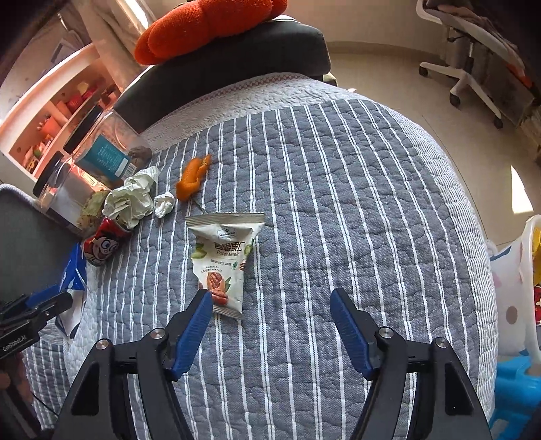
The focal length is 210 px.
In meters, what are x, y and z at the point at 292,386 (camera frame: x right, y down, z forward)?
(0.018, 0.126, 0.144)

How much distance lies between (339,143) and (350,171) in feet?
0.154

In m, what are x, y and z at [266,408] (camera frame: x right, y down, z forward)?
(-0.004, 0.151, 0.139)

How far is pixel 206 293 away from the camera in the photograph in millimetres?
104

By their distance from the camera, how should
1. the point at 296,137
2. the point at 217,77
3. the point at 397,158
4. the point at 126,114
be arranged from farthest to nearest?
the point at 126,114, the point at 217,77, the point at 296,137, the point at 397,158

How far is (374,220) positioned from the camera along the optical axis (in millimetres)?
183

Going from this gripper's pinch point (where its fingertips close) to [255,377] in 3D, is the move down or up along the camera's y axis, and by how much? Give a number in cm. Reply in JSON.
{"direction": "down", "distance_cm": 8.7}

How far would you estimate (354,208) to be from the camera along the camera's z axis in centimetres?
19.3

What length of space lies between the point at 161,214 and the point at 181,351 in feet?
0.710

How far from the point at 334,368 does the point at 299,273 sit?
9.1cm

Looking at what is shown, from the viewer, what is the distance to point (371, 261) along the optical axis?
0.171m

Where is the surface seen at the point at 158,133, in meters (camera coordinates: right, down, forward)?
(-0.236, -0.216, 0.347)

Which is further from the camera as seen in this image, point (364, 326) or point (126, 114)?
point (126, 114)

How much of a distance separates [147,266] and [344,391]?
25.7 centimetres

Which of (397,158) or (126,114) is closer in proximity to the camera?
(397,158)

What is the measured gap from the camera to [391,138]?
0.695ft

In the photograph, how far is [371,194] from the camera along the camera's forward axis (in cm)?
19.4

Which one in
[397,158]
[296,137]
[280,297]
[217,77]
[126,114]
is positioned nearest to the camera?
[280,297]

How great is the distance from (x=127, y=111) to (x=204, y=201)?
0.416 metres

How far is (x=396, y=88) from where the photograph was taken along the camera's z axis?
25.83 inches

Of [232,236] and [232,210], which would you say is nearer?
[232,236]

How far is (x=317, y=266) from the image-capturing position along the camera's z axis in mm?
181

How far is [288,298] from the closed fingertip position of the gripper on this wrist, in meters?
0.052

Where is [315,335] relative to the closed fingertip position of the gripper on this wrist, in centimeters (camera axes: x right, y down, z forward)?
(3.6, 4.5, 3.0)

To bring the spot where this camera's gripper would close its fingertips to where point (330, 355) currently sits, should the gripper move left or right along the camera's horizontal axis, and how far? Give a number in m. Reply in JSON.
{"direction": "right", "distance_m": 0.048}

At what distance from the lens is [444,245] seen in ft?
0.502
